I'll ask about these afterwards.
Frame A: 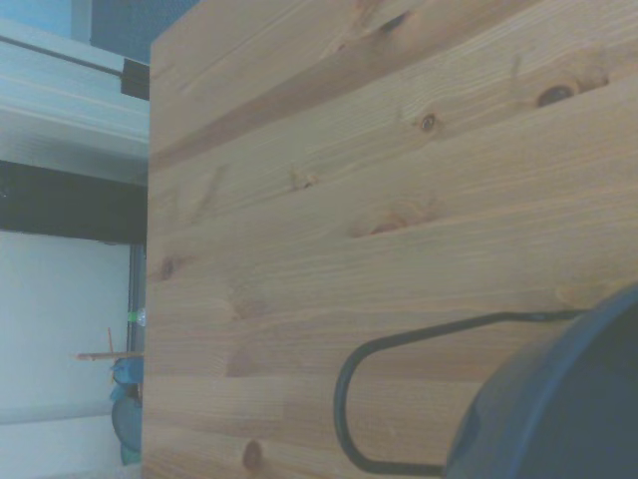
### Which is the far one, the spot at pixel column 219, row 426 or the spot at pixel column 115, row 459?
The spot at pixel column 115, row 459.

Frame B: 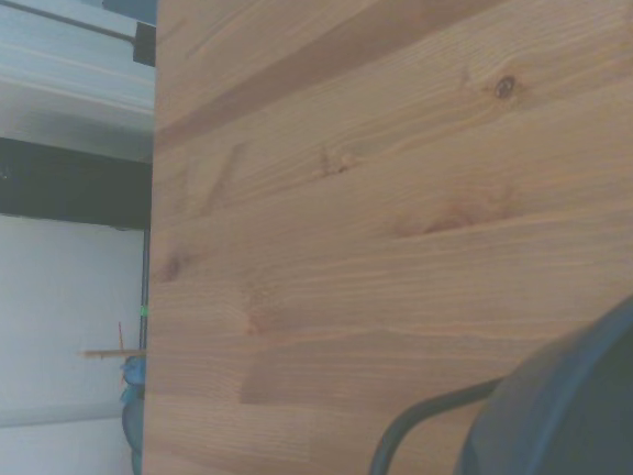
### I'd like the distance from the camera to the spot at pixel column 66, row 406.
Roughly 82.7 inches.

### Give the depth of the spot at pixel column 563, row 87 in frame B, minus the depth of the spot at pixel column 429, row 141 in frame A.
-3.3 inches.

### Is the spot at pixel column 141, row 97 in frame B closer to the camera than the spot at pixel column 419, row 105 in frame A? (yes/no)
No.

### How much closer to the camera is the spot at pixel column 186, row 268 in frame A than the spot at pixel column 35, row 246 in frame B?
60.0 inches.

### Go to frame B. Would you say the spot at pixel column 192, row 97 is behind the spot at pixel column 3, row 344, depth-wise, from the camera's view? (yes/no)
No.

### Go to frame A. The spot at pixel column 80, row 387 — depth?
Roughly 85.0 inches.

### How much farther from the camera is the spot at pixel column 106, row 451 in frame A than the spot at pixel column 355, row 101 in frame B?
69.8 inches.

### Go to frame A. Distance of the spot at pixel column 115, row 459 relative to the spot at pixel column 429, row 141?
Roughly 84.3 inches.

